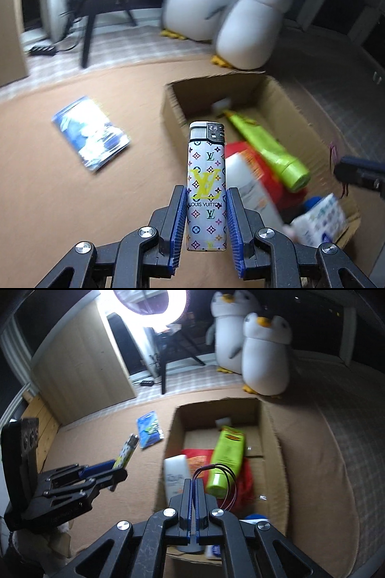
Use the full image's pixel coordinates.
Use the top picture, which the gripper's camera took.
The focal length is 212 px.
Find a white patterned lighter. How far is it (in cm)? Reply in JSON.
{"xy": [206, 163], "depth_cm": 12.3}
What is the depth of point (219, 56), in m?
0.402
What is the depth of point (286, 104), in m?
0.298
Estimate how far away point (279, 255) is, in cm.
6.5
